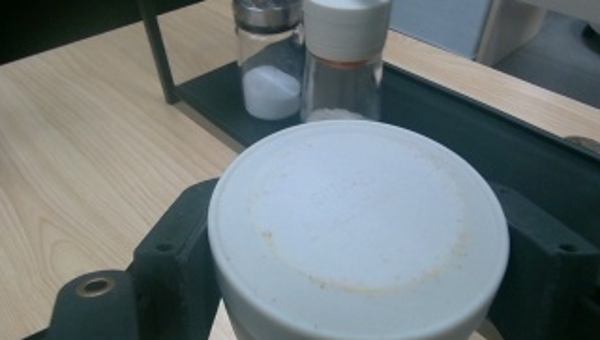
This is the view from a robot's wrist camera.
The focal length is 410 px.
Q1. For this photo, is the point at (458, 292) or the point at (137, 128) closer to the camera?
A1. the point at (458, 292)

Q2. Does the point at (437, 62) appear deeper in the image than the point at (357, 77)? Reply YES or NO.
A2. YES

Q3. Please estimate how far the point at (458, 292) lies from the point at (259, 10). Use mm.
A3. approximately 345 millimeters

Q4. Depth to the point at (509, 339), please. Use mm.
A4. approximately 79 millimeters

